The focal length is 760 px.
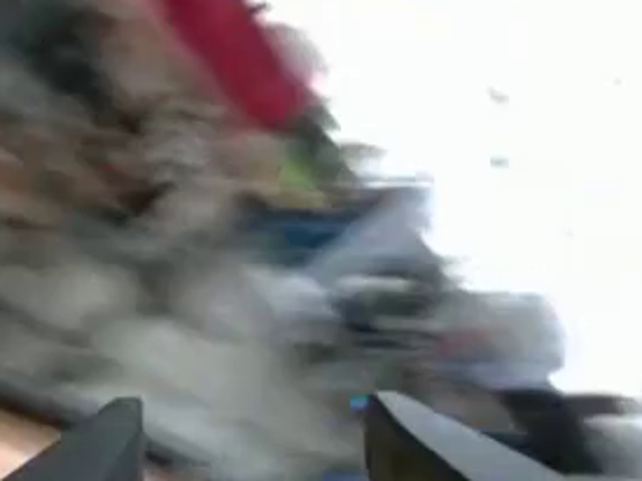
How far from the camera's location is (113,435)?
0.278 feet

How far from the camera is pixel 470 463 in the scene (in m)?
0.08

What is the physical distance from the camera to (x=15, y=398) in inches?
18.28

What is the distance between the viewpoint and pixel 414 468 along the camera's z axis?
8.7 cm

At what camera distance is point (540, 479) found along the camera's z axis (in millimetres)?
80

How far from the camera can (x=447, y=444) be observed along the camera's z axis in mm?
87

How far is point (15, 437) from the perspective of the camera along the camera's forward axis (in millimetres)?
463

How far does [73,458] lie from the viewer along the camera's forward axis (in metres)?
0.08
